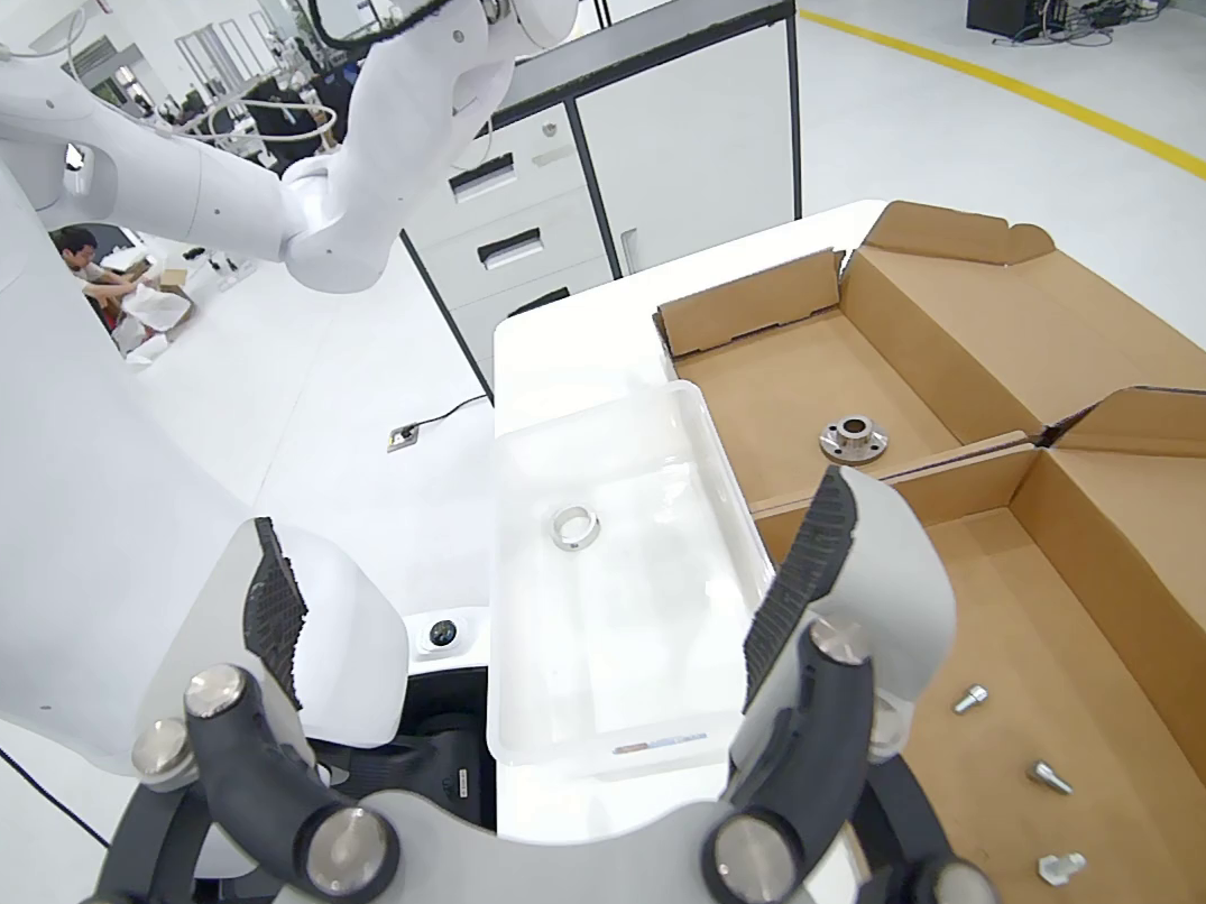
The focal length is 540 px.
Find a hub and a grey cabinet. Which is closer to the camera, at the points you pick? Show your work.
Hub: pixel (854, 440), depth ≈ 47.5 cm
Grey cabinet: pixel (651, 131), depth ≈ 89.6 cm
Depths: 47.5 < 89.6
Answer: hub
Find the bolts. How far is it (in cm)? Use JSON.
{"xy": [1047, 775], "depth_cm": 28.9}
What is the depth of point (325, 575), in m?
0.47
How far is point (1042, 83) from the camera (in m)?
2.20
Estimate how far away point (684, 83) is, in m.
0.85
